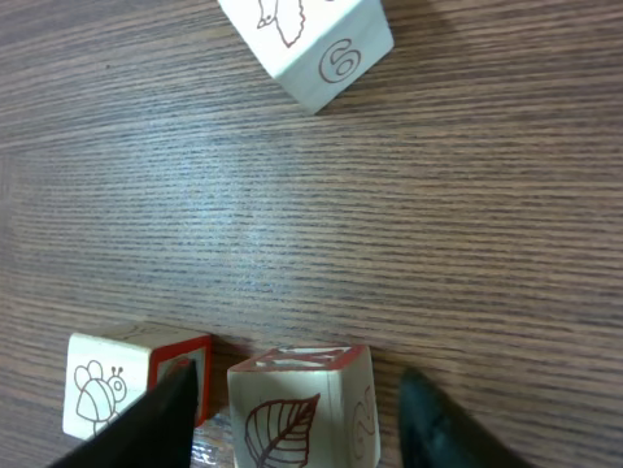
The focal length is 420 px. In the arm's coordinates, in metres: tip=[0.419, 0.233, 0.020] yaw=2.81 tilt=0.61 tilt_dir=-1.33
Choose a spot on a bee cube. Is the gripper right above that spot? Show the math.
Bee cube: pixel (125, 356)
Spot straight below the gripper: (297, 387)
Offset right in the picture ≈ -0.050 m
Offset up in the picture ≈ 0.002 m
Picture right, in the arm's axes = (cos(yaw), sin(yaw)) = (cos(2.81), sin(2.81)) = (-0.946, 0.326)
Picture up, in the arm's axes = (-sin(yaw), cos(yaw)) = (-0.326, -0.946)
Move = offset right × picture right + offset up × picture up = -0.050 × (-0.946, 0.326) + 0.002 × (-0.326, -0.946) = (0.047, -0.018) m
Goal = tip + move = (0.419, 0.233) + (0.047, -0.018) = (0.466, 0.215) m
Length of the move = √(0.047² + (-0.018)²) = 0.050 m
Lined up (within 0.02 m)? 0.050 ≥ 0.02, so no
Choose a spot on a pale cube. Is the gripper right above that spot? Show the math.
Pale cube: pixel (318, 40)
Spot straight below the gripper: (297, 387)
Offset right in the picture ≈ 0.005 m
Offset up in the picture ≈ 0.080 m
Picture right, in the arm's axes = (cos(yaw), sin(yaw)) = (cos(2.81), sin(2.81)) = (-0.946, 0.326)
Picture up, in the arm's axes = (-sin(yaw), cos(yaw)) = (-0.326, -0.946)
Move = offset right × picture right + offset up × picture up = 0.005 × (-0.946, 0.326) + 0.080 × (-0.326, -0.946) = (-0.031, -0.074) m
Goal = tip + move = (0.419, 0.233) + (-0.031, -0.074) = (0.388, 0.159) m
Length of the move = √((-0.031)² + (-0.074)²) = 0.080 m
Lined up (within 0.02 m)? 0.080 ≥ 0.02, so no
